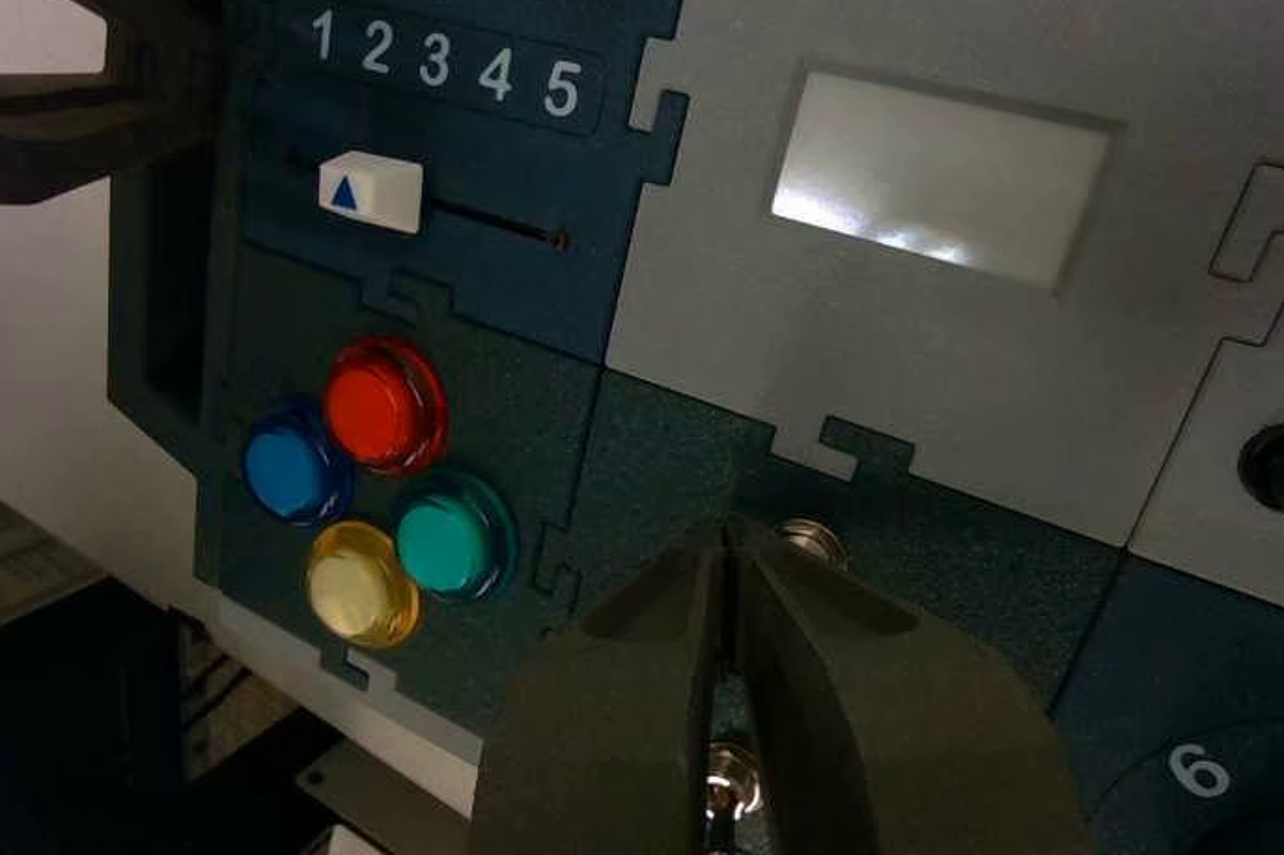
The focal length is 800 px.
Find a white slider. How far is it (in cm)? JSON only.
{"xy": [370, 191], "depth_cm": 15.6}
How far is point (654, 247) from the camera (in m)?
0.152
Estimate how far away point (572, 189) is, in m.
0.156
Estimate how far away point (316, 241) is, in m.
0.181
